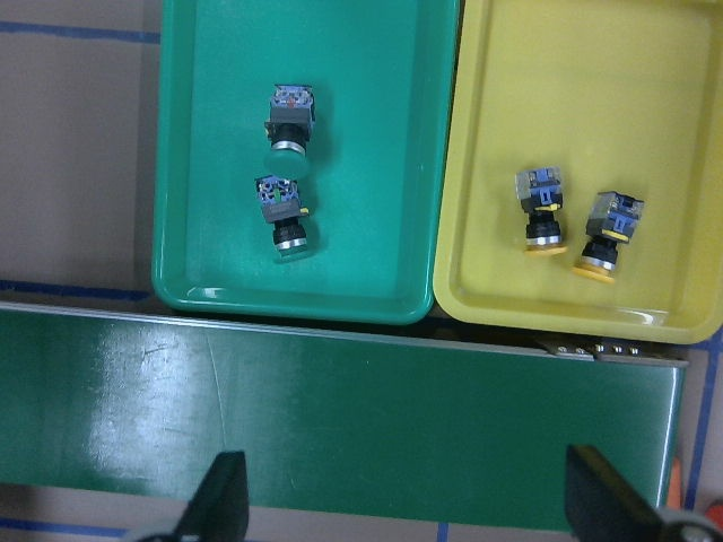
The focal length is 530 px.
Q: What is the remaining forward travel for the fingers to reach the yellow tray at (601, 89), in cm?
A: 33.8
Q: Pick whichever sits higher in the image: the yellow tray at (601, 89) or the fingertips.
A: the yellow tray at (601, 89)
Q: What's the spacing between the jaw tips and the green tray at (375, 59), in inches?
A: 15.8
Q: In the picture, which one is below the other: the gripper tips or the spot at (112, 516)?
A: the spot at (112, 516)
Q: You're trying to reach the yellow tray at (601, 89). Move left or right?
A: right
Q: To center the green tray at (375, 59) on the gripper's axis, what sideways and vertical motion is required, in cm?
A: left 0.2 / up 21.3
